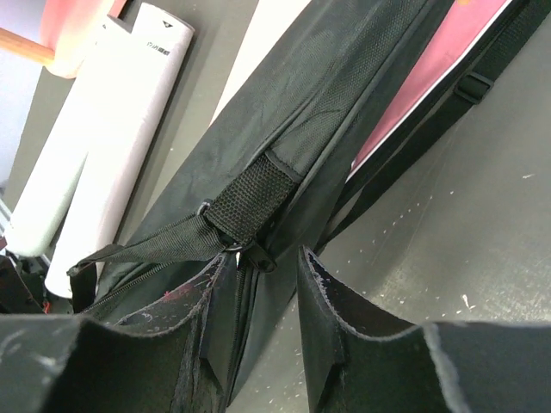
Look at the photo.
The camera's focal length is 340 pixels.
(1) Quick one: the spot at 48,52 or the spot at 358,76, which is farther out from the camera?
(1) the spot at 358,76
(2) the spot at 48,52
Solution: 2
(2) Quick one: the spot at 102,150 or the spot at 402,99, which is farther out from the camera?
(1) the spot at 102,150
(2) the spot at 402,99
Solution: 1
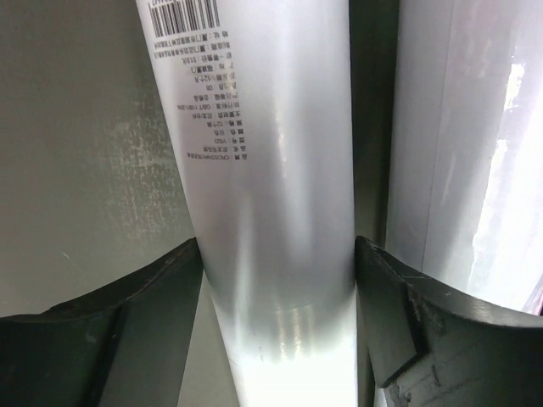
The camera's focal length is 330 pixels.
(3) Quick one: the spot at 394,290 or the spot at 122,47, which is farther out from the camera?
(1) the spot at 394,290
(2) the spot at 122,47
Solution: 2
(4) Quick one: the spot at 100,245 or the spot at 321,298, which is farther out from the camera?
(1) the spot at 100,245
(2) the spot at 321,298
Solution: 1
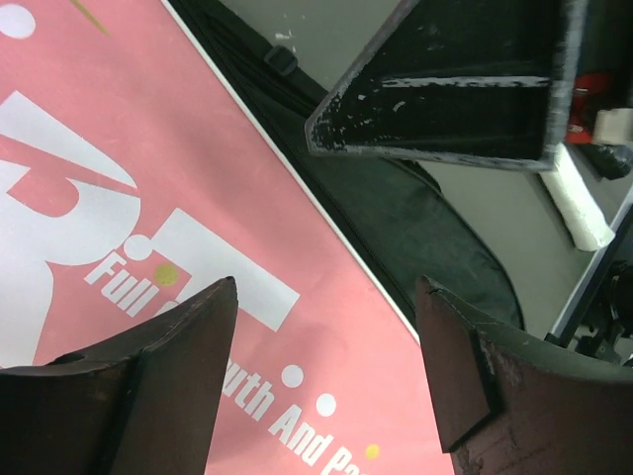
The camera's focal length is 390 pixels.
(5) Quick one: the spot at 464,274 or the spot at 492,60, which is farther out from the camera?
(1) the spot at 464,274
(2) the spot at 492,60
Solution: 1
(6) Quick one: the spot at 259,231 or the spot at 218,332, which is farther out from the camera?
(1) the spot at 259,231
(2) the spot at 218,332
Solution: 1
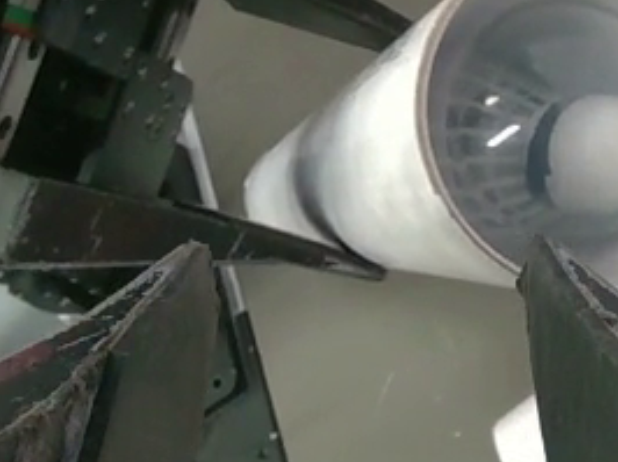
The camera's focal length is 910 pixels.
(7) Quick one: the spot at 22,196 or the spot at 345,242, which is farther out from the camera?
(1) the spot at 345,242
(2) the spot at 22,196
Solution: 1
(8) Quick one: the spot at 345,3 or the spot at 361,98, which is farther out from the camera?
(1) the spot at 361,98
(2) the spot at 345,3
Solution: 2
